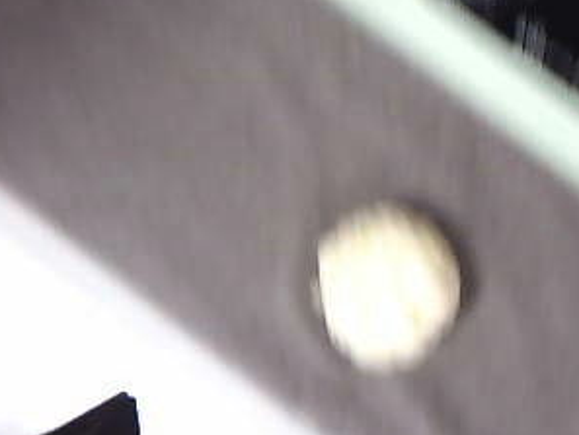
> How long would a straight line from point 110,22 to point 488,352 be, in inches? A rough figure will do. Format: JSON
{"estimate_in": 8}
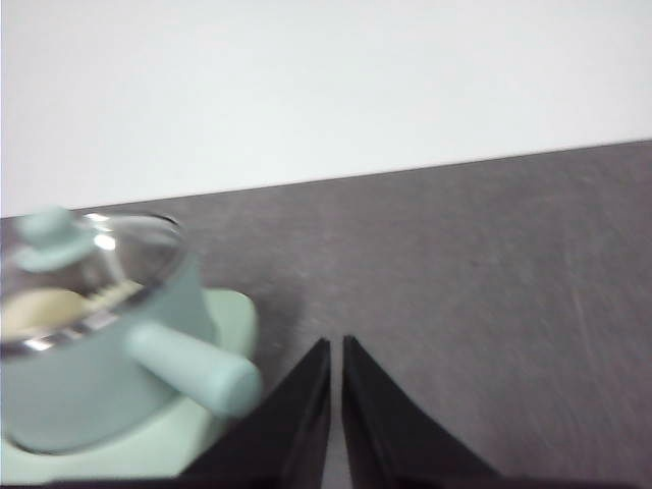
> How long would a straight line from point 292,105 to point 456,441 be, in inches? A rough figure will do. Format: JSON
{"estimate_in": 27}
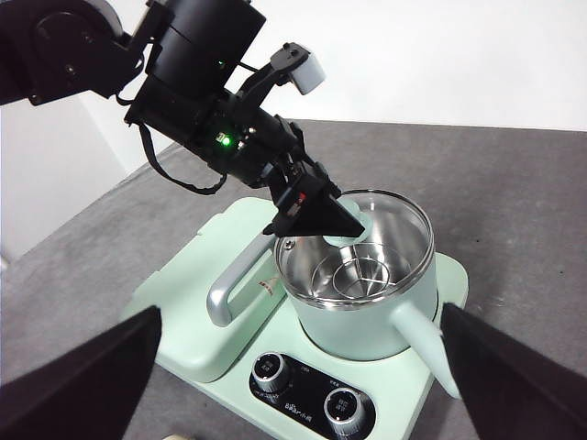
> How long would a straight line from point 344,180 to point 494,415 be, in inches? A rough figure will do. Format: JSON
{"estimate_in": 26}
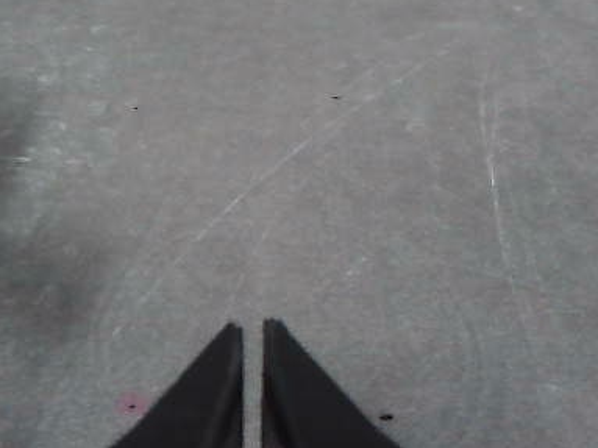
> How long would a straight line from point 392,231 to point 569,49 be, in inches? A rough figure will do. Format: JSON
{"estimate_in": 12}
